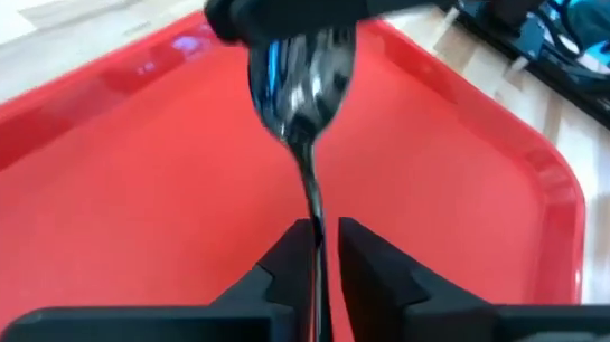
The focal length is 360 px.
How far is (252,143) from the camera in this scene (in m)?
0.27

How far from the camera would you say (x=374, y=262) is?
0.248 feet

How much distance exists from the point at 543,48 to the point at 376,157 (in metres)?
0.34

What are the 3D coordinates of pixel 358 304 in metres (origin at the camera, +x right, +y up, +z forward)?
(0.012, -0.031, 0.084)

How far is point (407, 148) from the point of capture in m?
0.32

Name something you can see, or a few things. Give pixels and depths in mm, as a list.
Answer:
- spoon (305,89): 115 mm

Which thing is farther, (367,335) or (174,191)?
(174,191)

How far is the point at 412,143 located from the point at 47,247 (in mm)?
278

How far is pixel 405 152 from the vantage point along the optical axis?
0.32 metres

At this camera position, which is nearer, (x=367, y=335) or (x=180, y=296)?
(x=367, y=335)

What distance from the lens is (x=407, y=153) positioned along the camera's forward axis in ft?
1.04

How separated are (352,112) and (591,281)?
0.818ft

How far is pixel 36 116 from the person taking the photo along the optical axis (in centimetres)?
20.1

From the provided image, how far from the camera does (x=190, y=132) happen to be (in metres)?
0.25

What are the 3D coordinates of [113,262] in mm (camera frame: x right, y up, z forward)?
(-105, -50, 193)

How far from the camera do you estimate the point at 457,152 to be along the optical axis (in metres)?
0.34

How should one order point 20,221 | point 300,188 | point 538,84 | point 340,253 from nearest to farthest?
point 340,253 < point 20,221 < point 300,188 < point 538,84

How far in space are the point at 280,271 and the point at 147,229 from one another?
0.16 m
